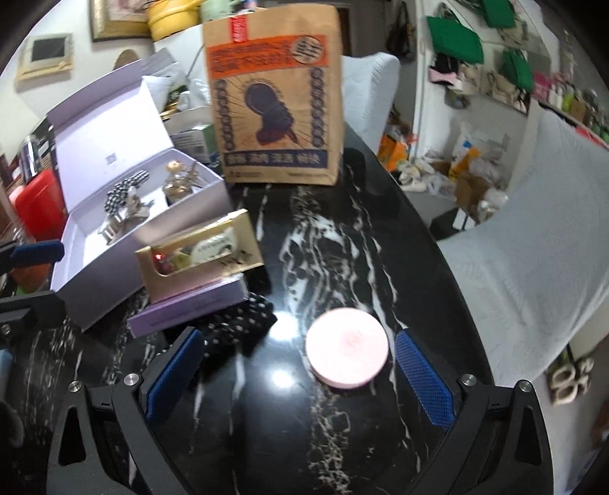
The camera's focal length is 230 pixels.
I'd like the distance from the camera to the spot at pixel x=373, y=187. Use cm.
roughly 28.5 centimetres

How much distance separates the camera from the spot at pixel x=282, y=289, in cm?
roughly 18.9 centimetres

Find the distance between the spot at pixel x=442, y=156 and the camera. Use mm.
roughly 1649 millimetres

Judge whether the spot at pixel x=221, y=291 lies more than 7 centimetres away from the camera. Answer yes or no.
yes

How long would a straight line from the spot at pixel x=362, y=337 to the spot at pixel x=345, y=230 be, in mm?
roughly 124 millimetres

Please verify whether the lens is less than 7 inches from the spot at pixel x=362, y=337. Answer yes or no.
yes

